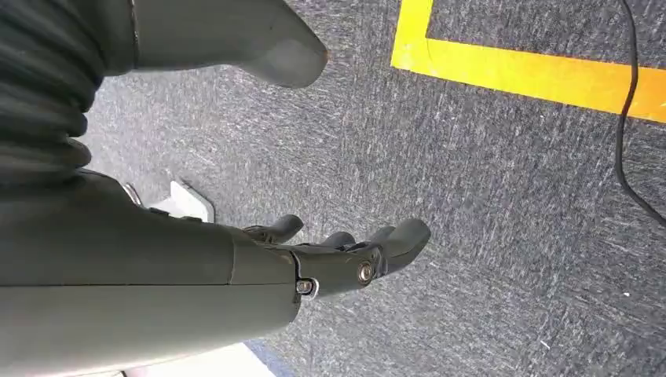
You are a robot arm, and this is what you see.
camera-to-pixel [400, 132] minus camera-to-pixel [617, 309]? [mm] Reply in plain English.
The depth of pixel [400, 132] exceeds that of pixel [617, 309] by 179 mm.
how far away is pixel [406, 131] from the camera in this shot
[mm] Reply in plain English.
The distance between the lens and pixel [406, 131] is 724 mm.
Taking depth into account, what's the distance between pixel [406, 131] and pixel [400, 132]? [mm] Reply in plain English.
Measured point to point, pixel [406, 131] and pixel [400, 132] are 13 mm apart.
